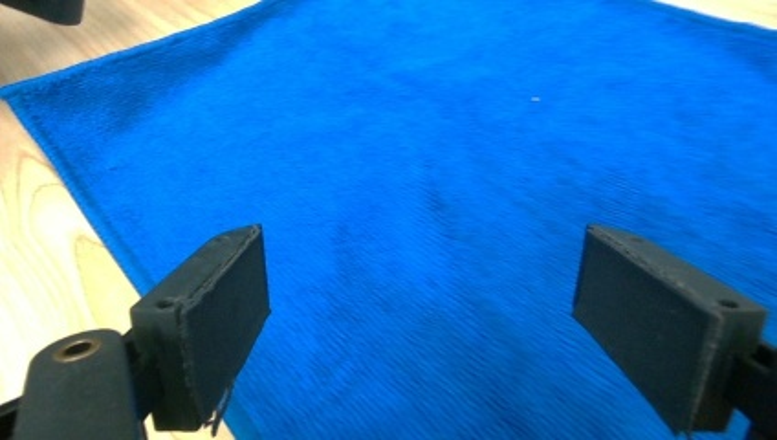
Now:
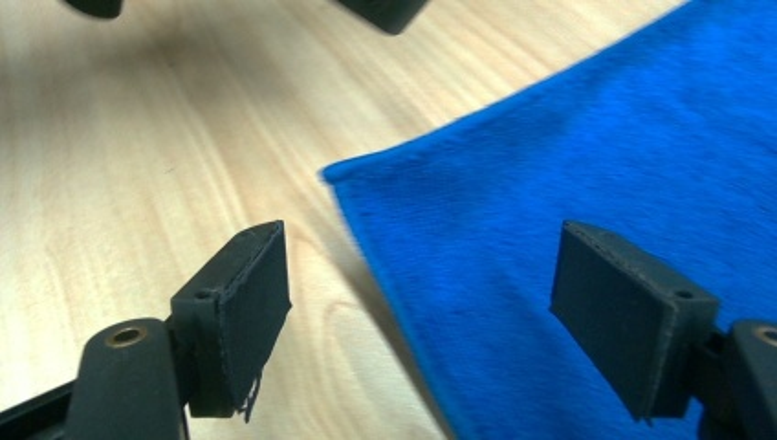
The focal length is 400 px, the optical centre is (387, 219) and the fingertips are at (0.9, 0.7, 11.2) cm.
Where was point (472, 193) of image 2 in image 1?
[134, 102]
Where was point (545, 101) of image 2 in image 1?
[189, 42]
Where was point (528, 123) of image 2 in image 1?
[178, 57]
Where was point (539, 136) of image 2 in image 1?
[195, 66]
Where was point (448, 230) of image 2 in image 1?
[114, 126]
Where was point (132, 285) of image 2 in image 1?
out of view
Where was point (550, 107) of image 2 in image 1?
[196, 46]
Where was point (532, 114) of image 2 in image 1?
[179, 51]
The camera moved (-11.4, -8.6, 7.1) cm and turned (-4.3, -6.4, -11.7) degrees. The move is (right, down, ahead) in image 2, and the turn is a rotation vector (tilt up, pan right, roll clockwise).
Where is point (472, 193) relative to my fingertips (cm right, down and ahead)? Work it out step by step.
Match in image 1: (134, 102)
Lens distortion: small
Corrected for the turn = (134, 102) rotated by (4.3, 6.4, 11.7) degrees = (217, 33)
Shift in x = 217 - 472 = -255 px
Pixels from centre = 217 - 387 = -170 px
Depth = (focal length × move right - pixels from centre × move ahead) / shift = (400 × (-11.4) - (-170) × 7.1) / (-255) = (-4560 - (-1207)) / (-255) = -3353 / (-255) = 13.1 cm
Right of the camera = (x - centre x) × depth / focal length = (472 - 387) × 13.1 / 400 = 2.8 cm
Down from the camera = (y - centre y) × depth / focal length = (193 - 219) × 13.1 / 400 = -0.9 cm
Offset = (right, down, depth) - fingertips = (2.8, -0.9, 13.1) - (0.9, 0.7, 11.2) = (1.9, -1.6, 1.9) cm
Between the fingers? no
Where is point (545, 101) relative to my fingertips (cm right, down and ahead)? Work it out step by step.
Match in image 1: (189, 42)
Lens distortion: small
Corrected for the turn = (189, 42) rotated by (4.3, 6.4, 11.7) degrees = (277, -19)
Shift in x = 277 - 545 = -268 px
Pixels from centre = 277 - 387 = -110 px
Depth = (focal length × move right - pixels from centre × move ahead) / shift = (400 × (-11.4) - (-110) × 7.1) / (-268) = (-4560 - (-781)) / (-268) = -3779 / (-268) = 14.1 cm
Right of the camera = (x - centre x) × depth / focal length = (545 - 387) × 14.1 / 400 = 5.6 cm
Down from the camera = (y - centre y) × depth / focal length = (101 - 219) × 14.1 / 400 = -4.2 cm
Offset = (right, down, depth) - fingertips = (5.6, -4.2, 14.1) - (0.9, 0.7, 11.2) = (4.7, -4.9, 2.9) cm
Between the fingers? no
